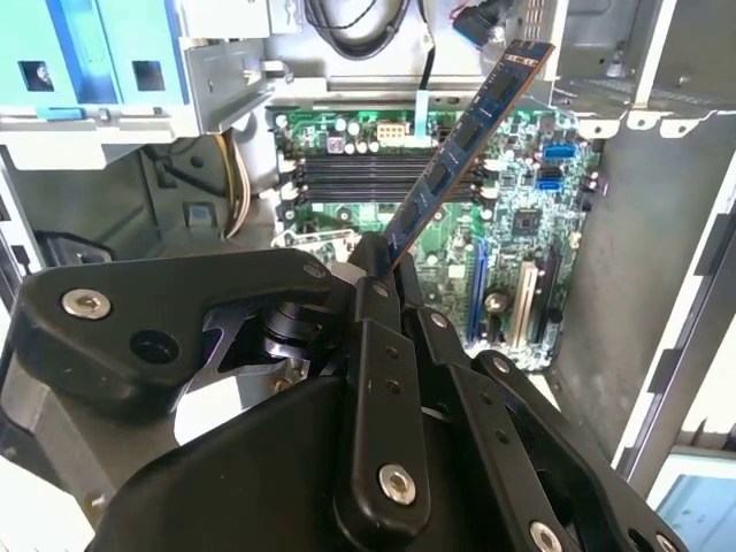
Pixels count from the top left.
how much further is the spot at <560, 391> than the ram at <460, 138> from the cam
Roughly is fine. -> approx. 28 cm
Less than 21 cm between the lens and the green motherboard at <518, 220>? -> no
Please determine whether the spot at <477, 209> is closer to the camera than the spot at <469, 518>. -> no
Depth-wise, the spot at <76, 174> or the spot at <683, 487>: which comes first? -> the spot at <76, 174>
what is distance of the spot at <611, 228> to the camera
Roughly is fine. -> approx. 33 cm
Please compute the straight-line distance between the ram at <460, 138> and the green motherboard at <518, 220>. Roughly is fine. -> approx. 24 cm
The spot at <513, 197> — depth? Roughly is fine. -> approx. 36 cm
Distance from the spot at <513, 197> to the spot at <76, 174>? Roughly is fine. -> approx. 30 cm
